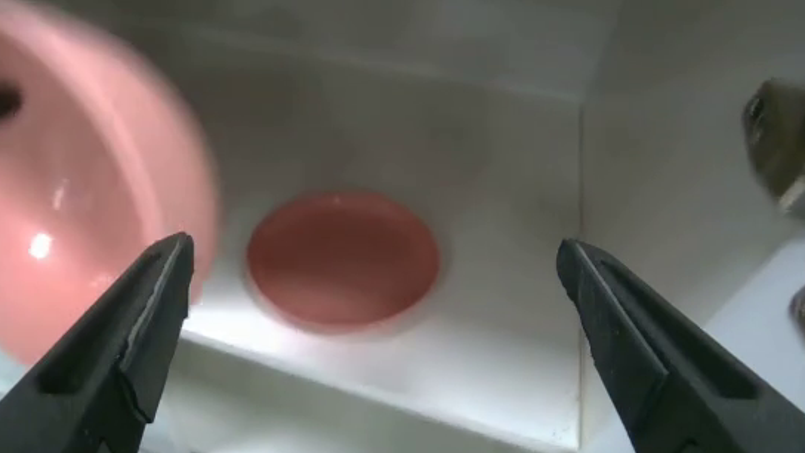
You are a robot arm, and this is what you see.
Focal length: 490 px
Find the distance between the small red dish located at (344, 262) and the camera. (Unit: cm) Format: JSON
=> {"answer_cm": 46.8}
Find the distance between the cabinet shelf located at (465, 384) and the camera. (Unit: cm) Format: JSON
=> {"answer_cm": 38.8}
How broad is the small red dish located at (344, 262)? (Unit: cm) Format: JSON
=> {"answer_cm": 17.5}
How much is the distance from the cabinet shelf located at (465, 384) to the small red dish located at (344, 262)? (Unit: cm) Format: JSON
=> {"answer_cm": 15.9}
